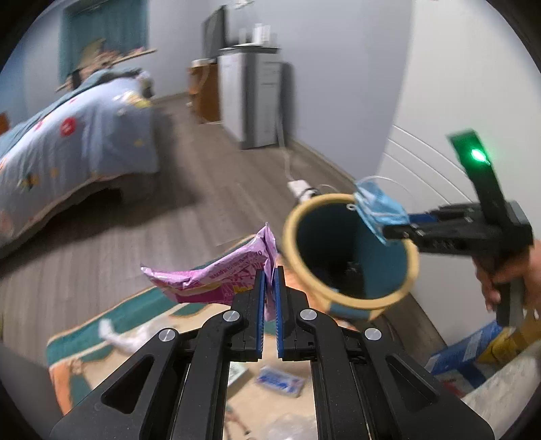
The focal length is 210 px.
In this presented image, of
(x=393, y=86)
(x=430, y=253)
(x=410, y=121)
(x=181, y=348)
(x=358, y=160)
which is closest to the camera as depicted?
(x=181, y=348)

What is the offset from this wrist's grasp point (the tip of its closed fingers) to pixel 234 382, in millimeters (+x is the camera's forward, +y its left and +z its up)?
(72, 46, -163)

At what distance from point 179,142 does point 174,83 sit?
201.5 centimetres

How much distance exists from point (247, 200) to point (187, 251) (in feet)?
1.012

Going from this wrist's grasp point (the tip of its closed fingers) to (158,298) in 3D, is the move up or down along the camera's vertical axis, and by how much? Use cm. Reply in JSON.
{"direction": "down", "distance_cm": 7.5}

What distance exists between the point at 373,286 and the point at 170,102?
299.3 centimetres

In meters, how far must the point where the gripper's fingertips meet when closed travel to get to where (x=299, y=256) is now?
0.185

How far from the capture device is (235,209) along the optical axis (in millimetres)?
764

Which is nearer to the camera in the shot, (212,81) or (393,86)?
(393,86)

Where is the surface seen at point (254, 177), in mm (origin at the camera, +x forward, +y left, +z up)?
(916, 76, 206)

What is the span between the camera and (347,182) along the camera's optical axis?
853 millimetres

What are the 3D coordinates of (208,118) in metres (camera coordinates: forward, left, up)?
(1.449, 0.499, 0.834)

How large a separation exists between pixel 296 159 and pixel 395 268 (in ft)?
2.692

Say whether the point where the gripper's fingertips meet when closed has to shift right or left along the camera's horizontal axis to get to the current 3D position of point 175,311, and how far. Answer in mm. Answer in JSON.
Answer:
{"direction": "left", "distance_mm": 135}

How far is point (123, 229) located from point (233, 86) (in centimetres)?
87.7

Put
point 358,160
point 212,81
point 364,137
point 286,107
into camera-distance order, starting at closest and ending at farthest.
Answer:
point 364,137 → point 358,160 → point 286,107 → point 212,81

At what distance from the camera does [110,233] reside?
2.090 feet

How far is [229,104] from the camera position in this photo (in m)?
1.059

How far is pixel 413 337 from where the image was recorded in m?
0.424

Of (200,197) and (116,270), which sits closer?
(116,270)

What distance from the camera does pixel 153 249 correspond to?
609 mm

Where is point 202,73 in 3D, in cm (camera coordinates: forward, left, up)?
(118.6, 50.5, 110.7)

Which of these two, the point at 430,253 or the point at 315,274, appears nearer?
the point at 430,253

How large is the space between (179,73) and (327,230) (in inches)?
123.34

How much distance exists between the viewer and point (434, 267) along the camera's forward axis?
426mm

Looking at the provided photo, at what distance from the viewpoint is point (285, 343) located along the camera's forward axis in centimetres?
6.2

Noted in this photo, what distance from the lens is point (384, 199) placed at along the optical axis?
9.20 inches
